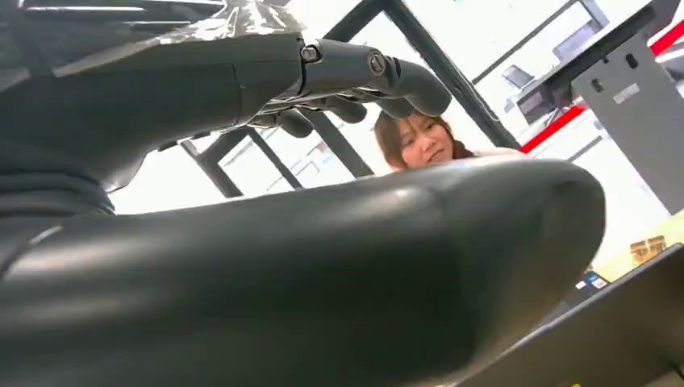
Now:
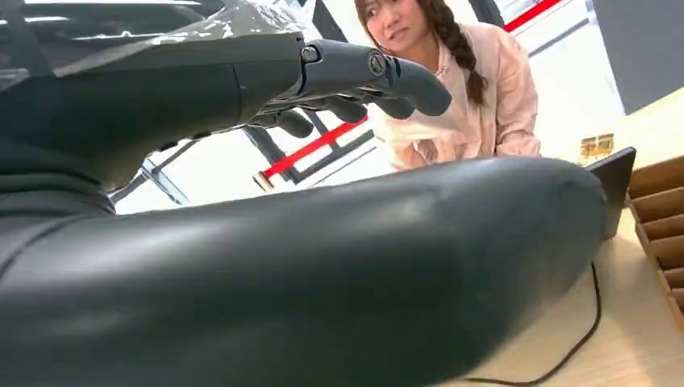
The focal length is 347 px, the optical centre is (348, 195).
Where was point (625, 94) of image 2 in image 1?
[665, 198]
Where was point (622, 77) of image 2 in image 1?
[654, 182]
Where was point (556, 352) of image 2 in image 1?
out of view
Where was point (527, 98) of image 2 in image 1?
hidden
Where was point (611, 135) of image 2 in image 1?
[662, 237]
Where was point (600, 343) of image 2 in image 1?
out of view
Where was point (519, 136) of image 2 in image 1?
hidden
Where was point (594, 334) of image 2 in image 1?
out of view
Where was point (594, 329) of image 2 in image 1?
out of view
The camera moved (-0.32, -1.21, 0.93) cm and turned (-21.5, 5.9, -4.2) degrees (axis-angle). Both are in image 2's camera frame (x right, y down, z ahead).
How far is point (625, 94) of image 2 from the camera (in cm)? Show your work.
Same point in image 1: (665, 198)
Lens distortion: small
Corrected for the turn = (665, 198) rotated by (21.5, -5.9, 4.2) degrees = (623, 90)
Disparity in y = 90 − 94 = -4 px, too small to triangulate
Depth ≈ 115.3 cm
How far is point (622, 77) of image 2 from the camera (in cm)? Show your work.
Same point in image 1: (654, 182)
Lens distortion: small
Corrected for the turn = (654, 182) rotated by (21.5, -5.9, 4.2) degrees = (619, 72)
Disparity in y = 72 − 77 = -5 px, too small to triangulate
Depth ≈ 112.4 cm
